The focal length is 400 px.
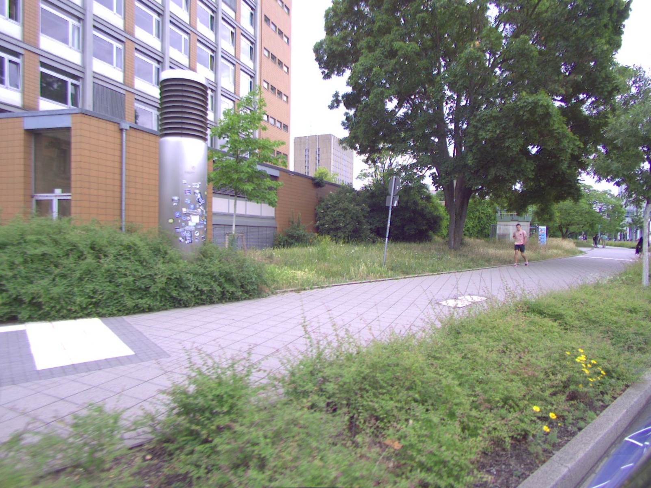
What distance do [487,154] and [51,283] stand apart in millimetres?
17065

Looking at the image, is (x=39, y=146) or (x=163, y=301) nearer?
(x=163, y=301)

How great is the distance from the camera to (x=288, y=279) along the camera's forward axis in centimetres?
929

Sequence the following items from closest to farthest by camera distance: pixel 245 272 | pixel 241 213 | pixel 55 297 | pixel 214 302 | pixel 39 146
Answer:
1. pixel 55 297
2. pixel 214 302
3. pixel 245 272
4. pixel 39 146
5. pixel 241 213

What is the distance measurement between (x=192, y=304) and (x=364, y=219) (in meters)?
22.7

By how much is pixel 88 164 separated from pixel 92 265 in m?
8.35

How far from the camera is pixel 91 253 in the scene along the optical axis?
263 inches

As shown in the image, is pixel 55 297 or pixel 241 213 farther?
pixel 241 213

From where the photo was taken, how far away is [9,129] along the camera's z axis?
1358cm

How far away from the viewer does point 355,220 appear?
90.7 feet

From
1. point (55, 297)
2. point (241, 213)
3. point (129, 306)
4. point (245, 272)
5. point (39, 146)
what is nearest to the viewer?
point (55, 297)

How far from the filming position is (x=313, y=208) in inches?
1101

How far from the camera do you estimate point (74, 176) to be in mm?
12851

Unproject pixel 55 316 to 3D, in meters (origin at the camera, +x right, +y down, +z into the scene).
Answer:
(-3.94, 1.01, 5.79)

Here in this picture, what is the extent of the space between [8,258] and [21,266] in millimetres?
204

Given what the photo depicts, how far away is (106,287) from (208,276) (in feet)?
5.58

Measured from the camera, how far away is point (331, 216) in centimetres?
2742

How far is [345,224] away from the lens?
91.1 ft

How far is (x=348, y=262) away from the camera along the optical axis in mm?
13421

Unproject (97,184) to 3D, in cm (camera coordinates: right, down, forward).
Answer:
(-770, -194, 1336)

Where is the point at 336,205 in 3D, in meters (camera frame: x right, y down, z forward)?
(0.72, -2.57, 27.81)

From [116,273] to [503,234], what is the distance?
3329 centimetres

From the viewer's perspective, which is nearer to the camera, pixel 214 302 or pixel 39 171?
pixel 214 302
